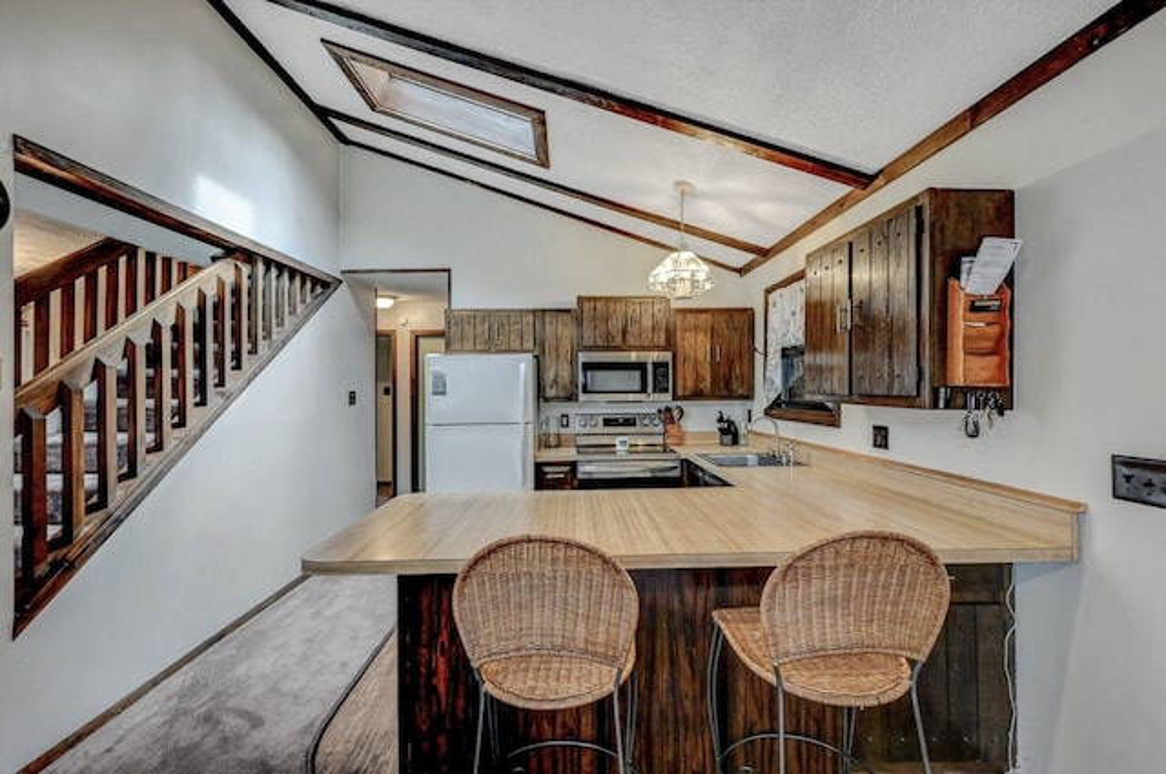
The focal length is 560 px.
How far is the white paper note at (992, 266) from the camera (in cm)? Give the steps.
Endpoints: (1005, 237), (976, 295)
Real span ≈ 20.2 cm
Span in the image = √((1005 − 976)² + (295 − 237)²) = 65 px
Depth = focal length × real span ÷ span in the image = 560 × 20.2 ÷ 65 = 174.0 cm
